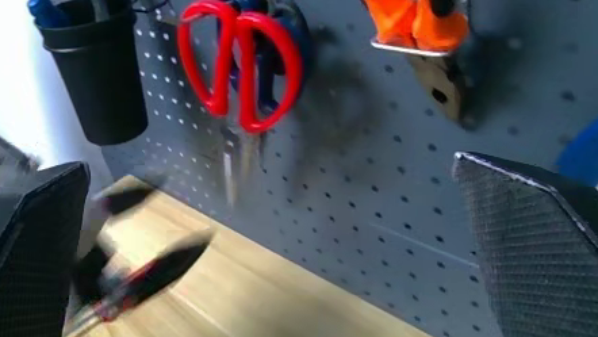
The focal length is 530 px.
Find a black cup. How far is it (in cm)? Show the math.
Position in the image: (94, 54)
Endpoints: (63, 81), (136, 59)
Span in the image = sqrt((136 - 63)**2 + (81 - 59)**2) = 76 px
Actual span ~ 6.7 cm
Depth = focal length * actual span / span in the image = 530 * 6.7 / 76 = 46.7 cm
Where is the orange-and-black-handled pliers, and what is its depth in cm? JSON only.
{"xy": [425, 25], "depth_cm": 23.2}
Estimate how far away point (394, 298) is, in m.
0.443
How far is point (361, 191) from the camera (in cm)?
40.7
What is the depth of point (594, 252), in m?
0.067
